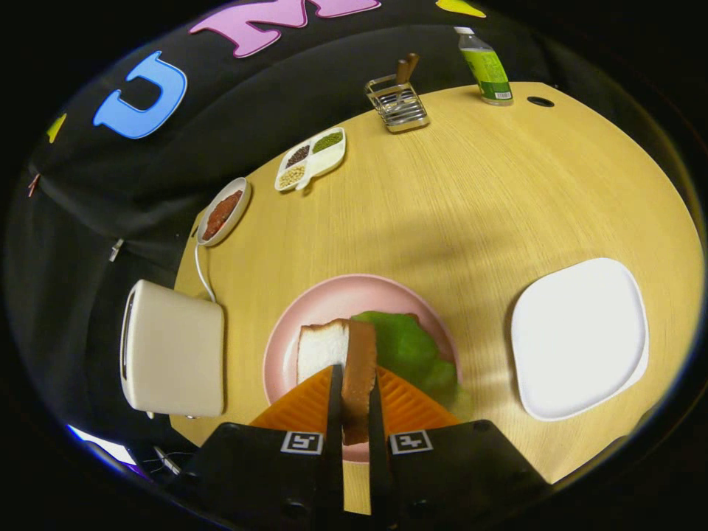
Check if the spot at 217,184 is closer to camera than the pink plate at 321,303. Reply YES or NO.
NO
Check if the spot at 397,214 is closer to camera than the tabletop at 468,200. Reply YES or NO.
NO
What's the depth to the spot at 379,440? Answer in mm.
Somewhere near 65 millimetres.
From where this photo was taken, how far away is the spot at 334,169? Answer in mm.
Looks like 385 millimetres.
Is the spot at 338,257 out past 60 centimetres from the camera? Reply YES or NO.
NO
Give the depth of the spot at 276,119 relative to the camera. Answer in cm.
I'd estimate 48.1 centimetres.
